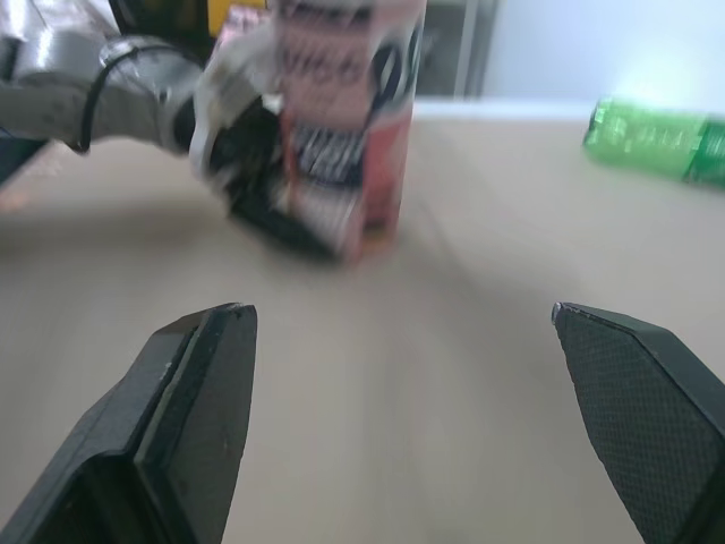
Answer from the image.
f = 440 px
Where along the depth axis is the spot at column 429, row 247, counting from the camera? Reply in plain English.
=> Close to 11.4 inches.
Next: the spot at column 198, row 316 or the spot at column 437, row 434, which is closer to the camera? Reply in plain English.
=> Pretty sure it's the spot at column 198, row 316.
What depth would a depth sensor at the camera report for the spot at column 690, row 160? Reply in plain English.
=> The depth is 16.5 inches.
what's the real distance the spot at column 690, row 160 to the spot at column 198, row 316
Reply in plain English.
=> That's roughly 19.6 inches.
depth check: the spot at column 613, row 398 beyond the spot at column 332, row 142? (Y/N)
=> N
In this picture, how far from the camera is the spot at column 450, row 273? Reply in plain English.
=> Estimated at 10.4 inches.
